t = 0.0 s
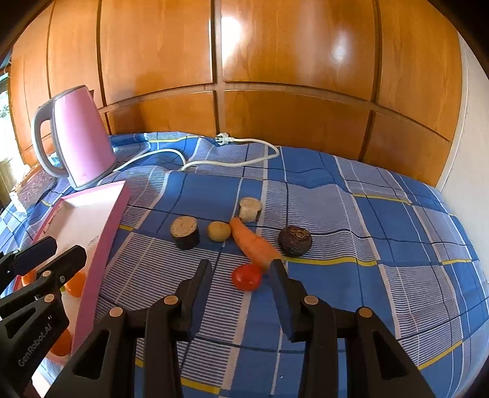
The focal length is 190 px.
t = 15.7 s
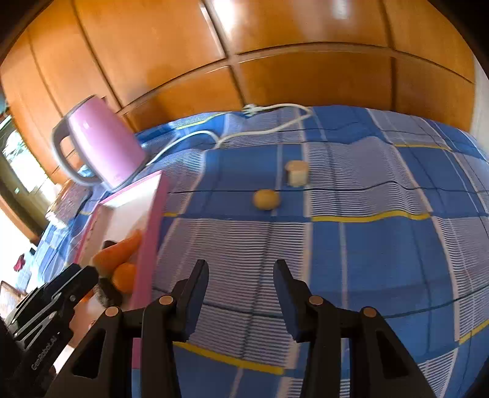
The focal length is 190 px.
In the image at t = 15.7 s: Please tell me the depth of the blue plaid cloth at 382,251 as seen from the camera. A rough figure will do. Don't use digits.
one hundred forty-six millimetres
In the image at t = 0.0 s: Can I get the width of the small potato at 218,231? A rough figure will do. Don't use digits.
thirty-one millimetres
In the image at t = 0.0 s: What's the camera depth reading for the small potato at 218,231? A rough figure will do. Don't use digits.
two hundred twenty-six millimetres
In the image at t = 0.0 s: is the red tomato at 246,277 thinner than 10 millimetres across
no
